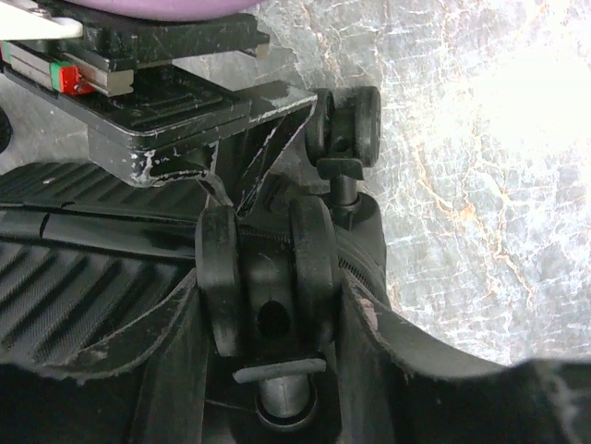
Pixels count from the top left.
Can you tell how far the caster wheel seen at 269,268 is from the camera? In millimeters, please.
124 mm
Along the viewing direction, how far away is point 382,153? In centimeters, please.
29.5 cm
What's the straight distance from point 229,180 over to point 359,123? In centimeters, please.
10.1 cm
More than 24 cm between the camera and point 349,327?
no
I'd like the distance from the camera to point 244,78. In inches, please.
11.4 in
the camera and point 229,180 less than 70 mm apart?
no
